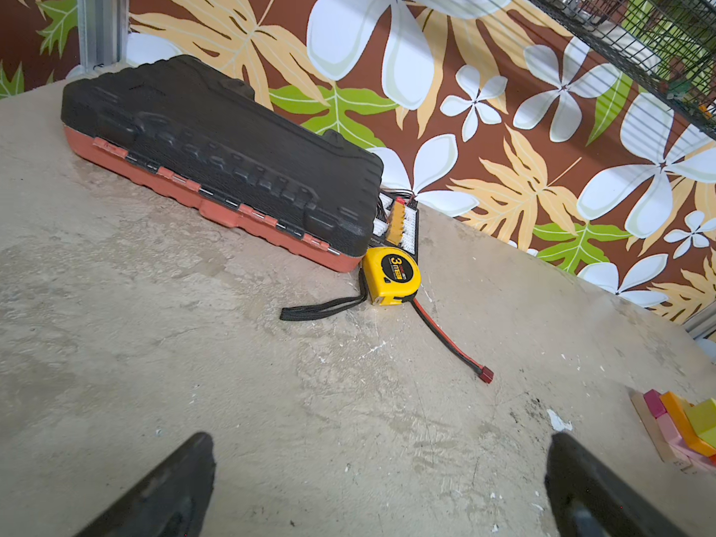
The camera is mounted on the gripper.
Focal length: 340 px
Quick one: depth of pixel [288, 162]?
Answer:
0.330 m
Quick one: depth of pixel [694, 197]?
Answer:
0.556 m
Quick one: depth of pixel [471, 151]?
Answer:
0.539 m
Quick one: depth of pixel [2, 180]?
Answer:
0.259 m
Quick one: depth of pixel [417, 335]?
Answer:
0.327 m
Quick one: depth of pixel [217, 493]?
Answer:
0.183 m
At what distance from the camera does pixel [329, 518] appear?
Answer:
0.195 m
